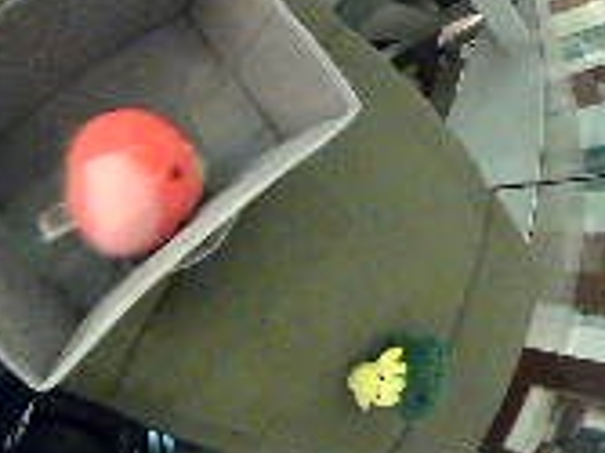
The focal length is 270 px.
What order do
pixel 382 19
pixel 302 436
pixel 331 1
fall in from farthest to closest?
pixel 382 19 → pixel 331 1 → pixel 302 436

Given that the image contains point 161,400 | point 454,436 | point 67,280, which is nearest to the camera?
point 67,280

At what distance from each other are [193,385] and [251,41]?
0.41 m

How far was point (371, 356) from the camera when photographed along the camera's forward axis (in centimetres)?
42.7

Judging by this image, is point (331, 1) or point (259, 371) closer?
point (259, 371)

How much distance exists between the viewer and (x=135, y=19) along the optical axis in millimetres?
216

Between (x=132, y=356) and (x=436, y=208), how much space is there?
1.845 ft

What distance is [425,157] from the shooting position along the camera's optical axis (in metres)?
0.50

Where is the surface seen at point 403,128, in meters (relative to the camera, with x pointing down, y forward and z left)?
(-0.181, 0.471, -0.189)

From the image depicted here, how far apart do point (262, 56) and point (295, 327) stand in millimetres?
339

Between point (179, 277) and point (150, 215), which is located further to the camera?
point (179, 277)

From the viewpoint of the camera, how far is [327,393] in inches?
15.31

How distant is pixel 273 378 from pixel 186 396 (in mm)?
121

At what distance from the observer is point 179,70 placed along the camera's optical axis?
28.5 cm

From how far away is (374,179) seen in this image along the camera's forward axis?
0.43 meters

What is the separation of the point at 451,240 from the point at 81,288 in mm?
630

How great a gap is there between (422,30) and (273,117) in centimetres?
580.5

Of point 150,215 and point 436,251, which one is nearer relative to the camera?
point 150,215

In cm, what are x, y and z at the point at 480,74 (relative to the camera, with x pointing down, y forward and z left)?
(-256.2, 368.2, -302.5)

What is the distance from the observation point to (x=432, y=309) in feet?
1.65

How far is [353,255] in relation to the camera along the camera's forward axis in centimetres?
40.9

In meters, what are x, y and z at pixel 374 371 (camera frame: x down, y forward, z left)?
(0.217, 0.371, -0.110)

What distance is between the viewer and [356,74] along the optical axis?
425mm
